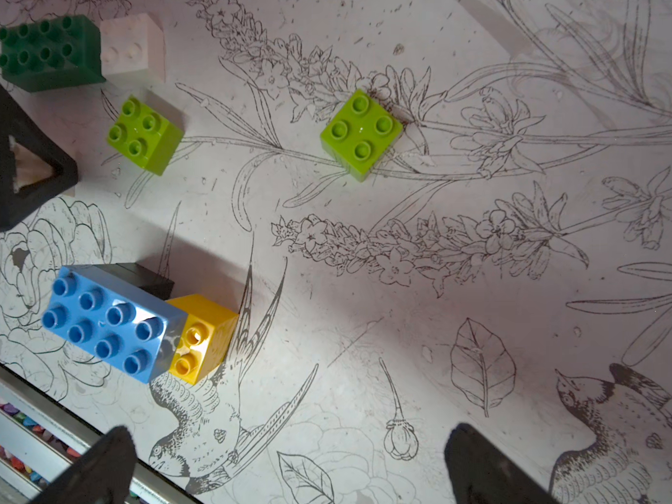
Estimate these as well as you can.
Operator: The white brick seen at <130, 36> lands on which side, left or right, if the image is flipped side-to-side?
A. right
B. left
Robot: A
Operator: Reading the image line by line, starting at the top like a page of text, which of the lime lego brick seen at <360, 133> or the white brick seen at <130, 36> comes later?
A. the white brick
B. the lime lego brick
Robot: B
Operator: Someone behind the camera is looking at the long blue eight-stud brick seen at <117, 322>. Which way should they turn their head to see the lime lego brick seen at <360, 133>, right or left?
A. right
B. left
Robot: A
Operator: After mirroring the image left-to-right, would the lime lego brick seen at <360, 133> sit to the right or left of the long blue eight-stud brick seen at <117, 322>?
A. left
B. right
Robot: A
